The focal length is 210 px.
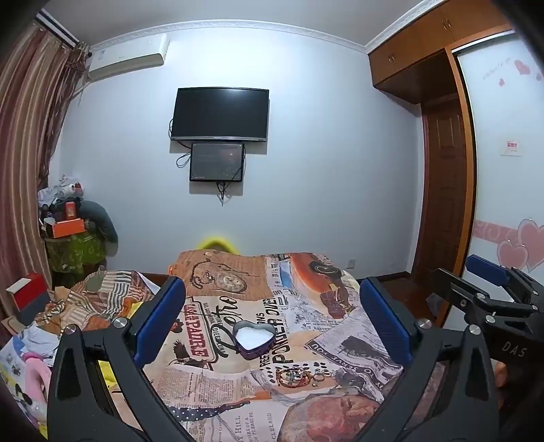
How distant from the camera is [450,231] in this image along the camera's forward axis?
1.45 m

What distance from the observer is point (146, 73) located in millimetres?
1245

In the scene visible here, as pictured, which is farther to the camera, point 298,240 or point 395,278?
point 395,278

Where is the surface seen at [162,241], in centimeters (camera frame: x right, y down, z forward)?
(-88.6, 18.4, 151.6)

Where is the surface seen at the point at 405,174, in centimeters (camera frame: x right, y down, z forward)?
(141.1, -47.5, 185.4)

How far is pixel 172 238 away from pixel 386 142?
213.7 cm

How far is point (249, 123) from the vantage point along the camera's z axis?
1437mm

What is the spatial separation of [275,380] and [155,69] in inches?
83.70

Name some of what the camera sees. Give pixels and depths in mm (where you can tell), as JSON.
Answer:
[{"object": "wardrobe", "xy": [503, 169]}, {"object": "purple heart-shaped box", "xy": [254, 341], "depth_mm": 413}, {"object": "orange box", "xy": [68, 227]}, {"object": "TV", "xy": [221, 113], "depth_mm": 1385}, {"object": "printed bedspread", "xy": [217, 374], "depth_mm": 319}]

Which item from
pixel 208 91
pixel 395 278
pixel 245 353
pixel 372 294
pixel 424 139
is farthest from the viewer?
pixel 395 278

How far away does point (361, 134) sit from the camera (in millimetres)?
1696

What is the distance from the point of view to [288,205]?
1670mm

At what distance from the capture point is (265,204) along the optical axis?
5.358 ft

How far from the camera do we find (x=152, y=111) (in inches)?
52.42

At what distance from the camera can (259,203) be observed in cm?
162.4

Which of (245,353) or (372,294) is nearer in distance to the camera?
(372,294)

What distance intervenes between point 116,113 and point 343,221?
2267 millimetres

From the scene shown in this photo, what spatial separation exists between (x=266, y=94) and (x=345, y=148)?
2.678 ft
